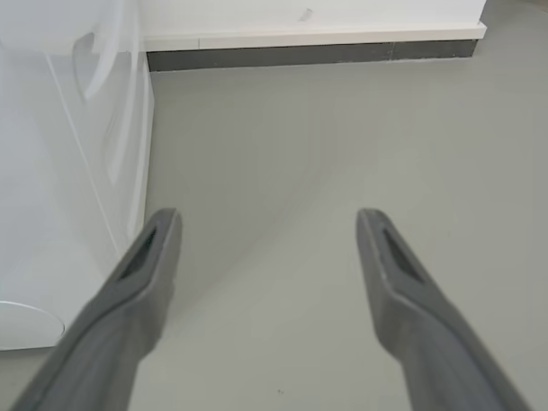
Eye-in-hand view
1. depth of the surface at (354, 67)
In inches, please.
About 36.6 inches from the camera.
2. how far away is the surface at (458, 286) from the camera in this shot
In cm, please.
Roughly 58.4 centimeters.
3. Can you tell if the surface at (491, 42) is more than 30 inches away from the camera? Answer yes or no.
Yes.
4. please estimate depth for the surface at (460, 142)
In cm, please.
Around 77.5 centimeters.
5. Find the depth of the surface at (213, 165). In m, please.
Depth: 0.726 meters.
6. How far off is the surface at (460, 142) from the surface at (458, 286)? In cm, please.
The distance is about 29.9 centimeters.
